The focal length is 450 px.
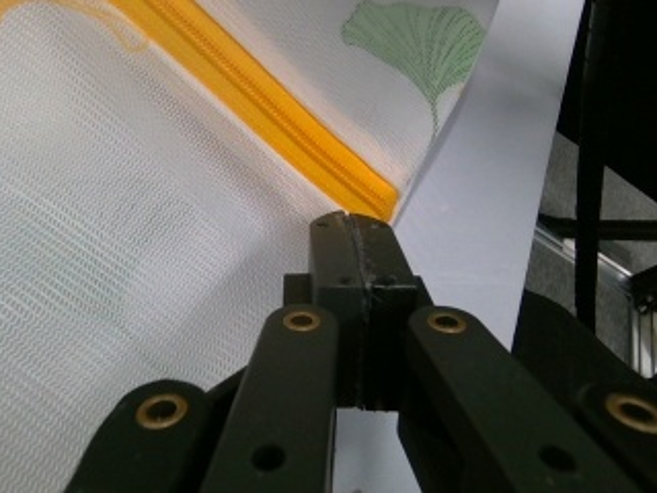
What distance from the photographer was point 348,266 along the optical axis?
0.082 meters

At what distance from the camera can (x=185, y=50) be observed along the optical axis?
0.422 ft

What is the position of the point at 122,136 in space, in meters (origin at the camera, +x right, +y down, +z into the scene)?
(-0.053, -0.028, 0.110)

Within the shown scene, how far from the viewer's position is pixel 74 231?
96 millimetres

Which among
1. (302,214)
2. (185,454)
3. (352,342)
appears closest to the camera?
(185,454)

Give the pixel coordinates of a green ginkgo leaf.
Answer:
(421, 40)

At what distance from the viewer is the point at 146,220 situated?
4.06 inches

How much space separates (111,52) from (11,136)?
0.037 meters

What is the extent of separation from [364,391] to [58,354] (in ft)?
0.198

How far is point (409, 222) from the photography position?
0.128m

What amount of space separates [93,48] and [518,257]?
0.138 m

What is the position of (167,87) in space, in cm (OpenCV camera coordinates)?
(-4.5, -4.5, 12.2)

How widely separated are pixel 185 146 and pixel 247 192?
2.0 cm

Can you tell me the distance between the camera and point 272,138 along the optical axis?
11.9 cm

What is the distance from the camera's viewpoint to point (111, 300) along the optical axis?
0.093 metres

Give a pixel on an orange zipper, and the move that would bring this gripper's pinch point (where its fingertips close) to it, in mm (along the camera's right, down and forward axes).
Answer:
(263, 97), offset (-21, -50, 13)

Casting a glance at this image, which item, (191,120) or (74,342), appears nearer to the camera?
(74,342)

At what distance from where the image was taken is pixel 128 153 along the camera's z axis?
10.9 cm

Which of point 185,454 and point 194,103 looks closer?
point 185,454
